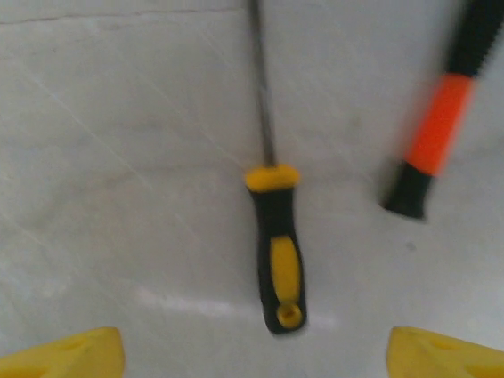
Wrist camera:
<question>If you read the image row by row starting at the bottom edge, which of the yellow-and-black screwdriver seen at [272, 182] or the orange-and-black handle seen at [485, 15] comes up first?</question>
<answer>the yellow-and-black screwdriver</answer>
<question>A point further along the ray from the orange-and-black handle seen at [485, 15] past the yellow-and-black screwdriver seen at [272, 182] lies on which side of the yellow-and-black screwdriver seen at [272, 182], right or left?</question>
<answer>left</answer>
<question>Should the operator aim the camera further right or left to frame the orange-and-black handle seen at [485, 15] in the middle?</question>
<answer>right</answer>
